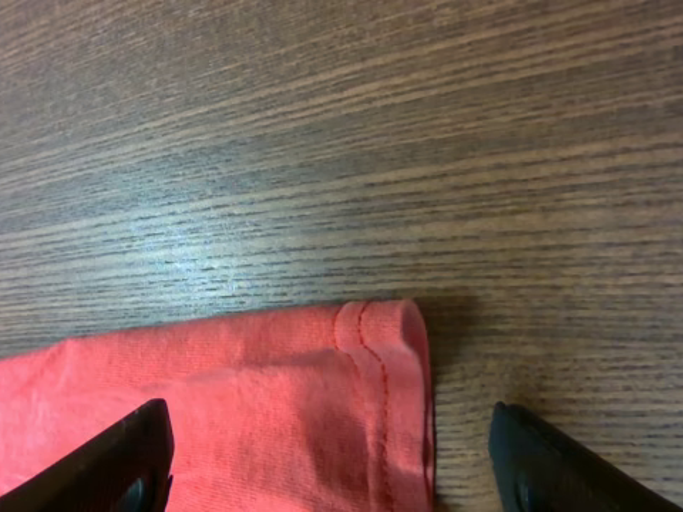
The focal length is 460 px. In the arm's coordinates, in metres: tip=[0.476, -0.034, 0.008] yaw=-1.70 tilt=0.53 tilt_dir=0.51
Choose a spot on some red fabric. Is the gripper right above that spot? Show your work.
Red fabric: pixel (293, 386)
Going straight down, the gripper lands at: (363, 400)
Offset right in the picture ≈ -0.017 m
Offset up in the picture ≈ 0.002 m
Picture right, in the arm's axes = (cos(yaw), sin(yaw)) = (cos(-1.70), sin(-1.70)) = (-0.129, -0.992)
Picture up, in the arm's axes = (-sin(yaw), cos(yaw)) = (0.992, -0.129)
Move = offset right · picture right + offset up · picture up = -0.017 · (-0.129, -0.992) + 0.002 · (0.992, -0.129) = (0.004, 0.017) m
Target = tip + move = (0.476, -0.034) + (0.004, 0.017) = (0.480, -0.017) m
Length of the move = √(0.004² + 0.017²) = 0.017 m
Lined up (within 0.02 m)? 0.017 < 0.02, so yes
